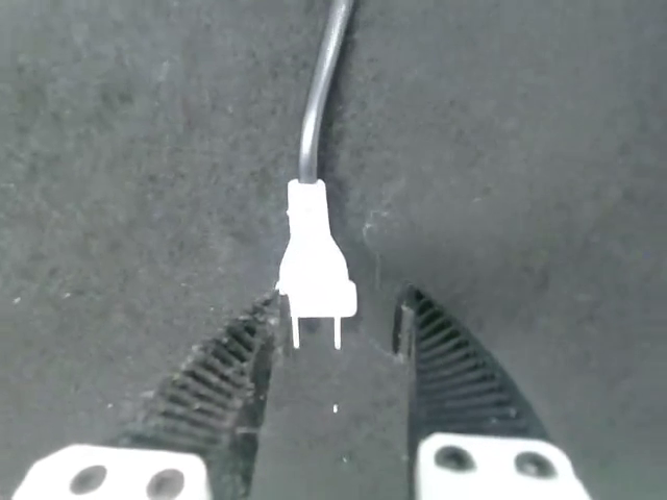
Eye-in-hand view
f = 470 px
- further back: the surface at x=649, y=41 or the surface at x=180, y=463: surface at x=649, y=41
- depth reading for the surface at x=242, y=242 (millimetres): 138
- sensor-to-surface at x=415, y=72 distance (millimetres): 119
- the surface at x=609, y=197 → the surface at x=180, y=463 length (millimetres): 127
- estimated 3D distance, the surface at x=661, y=180 to the surface at x=242, y=242 (millimetres): 119
- nearer item, the surface at x=451, y=478 vs the surface at x=609, y=197: surface at x=451, y=478
